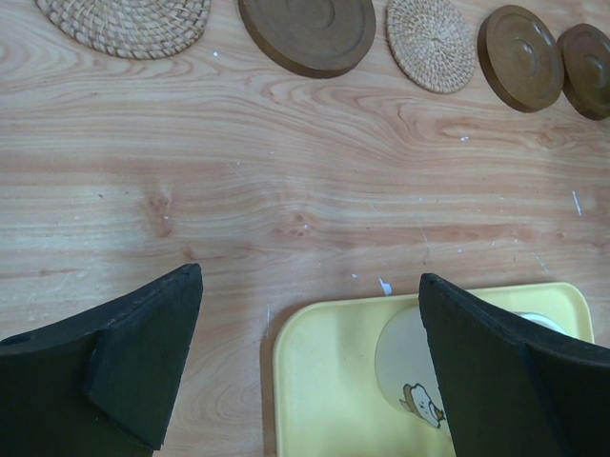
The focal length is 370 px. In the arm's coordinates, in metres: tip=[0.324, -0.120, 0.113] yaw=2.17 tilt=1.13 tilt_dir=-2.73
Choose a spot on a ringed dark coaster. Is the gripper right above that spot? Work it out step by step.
Ringed dark coaster: at (318, 38)
Going straight down, the gripper lands at: (252, 290)
Error right in the picture ≈ 0.036 m
Error up in the picture ≈ 0.187 m
Picture right, in the arm's axes = (cos(yaw), sin(yaw)) = (cos(2.17), sin(2.17)) = (-0.564, 0.826)
Picture up, in the arm's axes = (-sin(yaw), cos(yaw)) = (-0.826, -0.564)
Move = error right × picture right + error up × picture up = 0.036 × (-0.564, 0.826) + 0.187 × (-0.826, -0.564) = (-0.175, -0.076) m
Goal = tip + move = (0.324, -0.120) + (-0.175, -0.076) = (0.149, -0.196) m
Distance to move = √((-0.175)² + (-0.076)²) = 0.191 m
Lined up (within 0.02 m)? 0.191 ≥ 0.02, so no
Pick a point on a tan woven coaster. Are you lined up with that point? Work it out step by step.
Tan woven coaster: at (130, 29)
Going straight down, the gripper lands at: (252, 290)
Error right in the picture ≈ -0.090 m
Error up in the picture ≈ 0.157 m
Picture right, in the arm's axes = (cos(yaw), sin(yaw)) = (cos(2.17), sin(2.17)) = (-0.564, 0.826)
Picture up, in the arm's axes = (-sin(yaw), cos(yaw)) = (-0.826, -0.564)
Move = error right × picture right + error up × picture up = -0.090 × (-0.564, 0.826) + 0.157 × (-0.826, -0.564) = (-0.079, -0.163) m
Goal = tip + move = (0.324, -0.120) + (-0.079, -0.163) = (0.245, -0.283) m
Distance to move = √((-0.079)² + (-0.163)²) = 0.181 m
Lined up (within 0.02 m)? 0.181 ≥ 0.02, so no
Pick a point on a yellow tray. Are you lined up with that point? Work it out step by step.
Yellow tray: at (334, 413)
Going straight down, the gripper lands at: (252, 290)
Error right in the picture ≈ 0.060 m
Error up in the picture ≈ -0.080 m
Picture right, in the arm's axes = (cos(yaw), sin(yaw)) = (cos(2.17), sin(2.17)) = (-0.564, 0.826)
Picture up, in the arm's axes = (-sin(yaw), cos(yaw)) = (-0.826, -0.564)
Move = error right × picture right + error up × picture up = 0.060 × (-0.564, 0.826) + (-0.080) × (-0.826, -0.564) = (0.032, 0.095) m
Goal = tip + move = (0.324, -0.120) + (0.032, 0.095) = (0.356, -0.025) m
Distance to move = √(0.032² + 0.095²) = 0.100 m
Lined up (within 0.02 m)? 0.100 ≥ 0.02, so no
